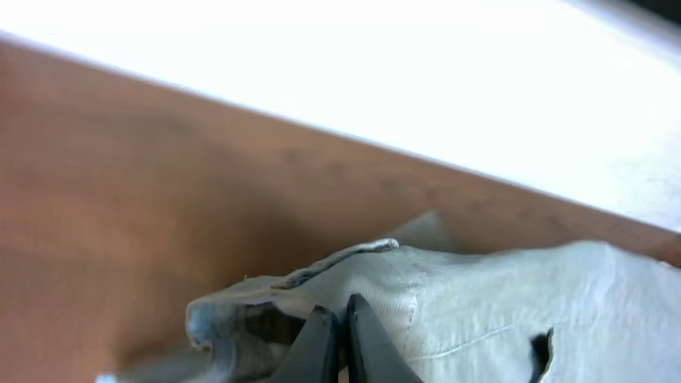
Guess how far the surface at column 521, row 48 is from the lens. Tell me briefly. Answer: Somewhere near 22.0 in.
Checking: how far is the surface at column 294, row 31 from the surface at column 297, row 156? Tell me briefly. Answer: Best guess: 8.4 in.
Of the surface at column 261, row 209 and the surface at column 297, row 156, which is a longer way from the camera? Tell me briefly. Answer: The surface at column 297, row 156 lies farther out.
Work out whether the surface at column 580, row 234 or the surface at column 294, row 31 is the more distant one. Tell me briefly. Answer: That's the surface at column 580, row 234.
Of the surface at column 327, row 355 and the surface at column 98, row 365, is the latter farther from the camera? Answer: yes
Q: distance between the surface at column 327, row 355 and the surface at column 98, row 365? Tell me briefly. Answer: Straight line: 17.2 in.
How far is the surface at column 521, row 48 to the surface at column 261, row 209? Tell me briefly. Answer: About 19.5 in, straight-line.
